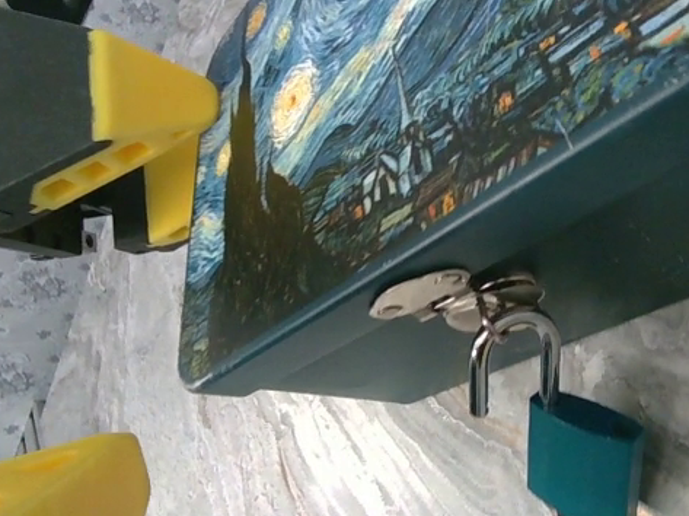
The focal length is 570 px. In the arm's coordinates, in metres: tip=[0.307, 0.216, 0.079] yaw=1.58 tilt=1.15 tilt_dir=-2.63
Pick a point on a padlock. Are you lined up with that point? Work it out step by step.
Padlock: pixel (587, 459)
Spot straight below the gripper: (571, 469)
Offset right in the picture ≈ 0.004 m
Offset up in the picture ≈ 0.001 m
Picture right, in the arm's axes = (cos(yaw), sin(yaw)) = (cos(1.58), sin(1.58)) = (-0.009, 1.000)
Picture up, in the arm's axes = (-sin(yaw), cos(yaw)) = (-1.000, -0.009)
Move = offset right * picture right + offset up * picture up = 0.004 * (-0.009, 1.000) + 0.001 * (-1.000, -0.009) = (-0.001, 0.004) m
New position = tip + move = (0.307, 0.216) + (-0.001, 0.004) = (0.306, 0.220) m
Distance to move = sqrt((-0.001)^2 + 0.004^2) = 0.004 m
Lined up (within 0.02 m)? 0.004 < 0.02, so yes
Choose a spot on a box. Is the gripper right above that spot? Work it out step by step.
Box: pixel (532, 50)
Spot straight below the gripper: (571, 469)
Offset right in the picture ≈ 0.039 m (measured in the arm's xy plane; from this camera angle, the point appears left of the landing spot)
Offset up in the picture ≈ 0.052 m
Picture right, in the arm's axes = (cos(yaw), sin(yaw)) = (cos(1.58), sin(1.58)) = (-0.009, 1.000)
Picture up, in the arm's axes = (-sin(yaw), cos(yaw)) = (-1.000, -0.009)
Move = offset right * picture right + offset up * picture up = 0.039 * (-0.009, 1.000) + 0.052 * (-1.000, -0.009) = (-0.052, 0.039) m
New position = tip + move = (0.307, 0.216) + (-0.052, 0.039) = (0.255, 0.255) m
Distance to move = sqrt((-0.052)^2 + 0.039^2) = 0.065 m
Lined up (within 0.02 m)? 0.065 >= 0.02, so no
